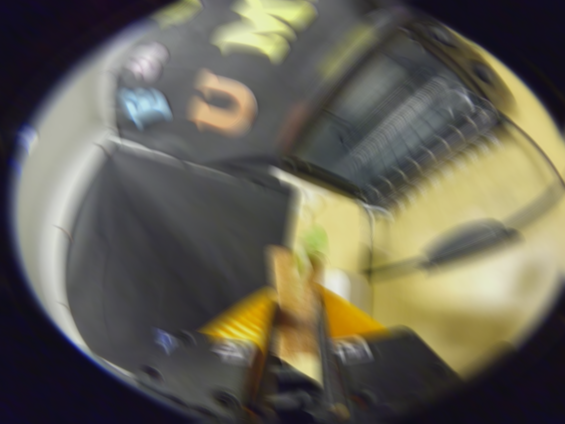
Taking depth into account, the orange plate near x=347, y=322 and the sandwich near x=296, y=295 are 3.9 cm apart.
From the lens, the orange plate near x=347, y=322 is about 8.1 cm away.
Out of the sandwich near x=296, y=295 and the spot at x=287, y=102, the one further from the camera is the spot at x=287, y=102.
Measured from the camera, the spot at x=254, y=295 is 93.1 cm away.
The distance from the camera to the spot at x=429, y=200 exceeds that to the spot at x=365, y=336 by 14.3 cm.
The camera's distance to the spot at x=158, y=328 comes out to 69.6 cm.
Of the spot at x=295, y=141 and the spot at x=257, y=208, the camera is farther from the spot at x=257, y=208.
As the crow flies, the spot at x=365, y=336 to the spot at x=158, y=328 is 116.7 cm.
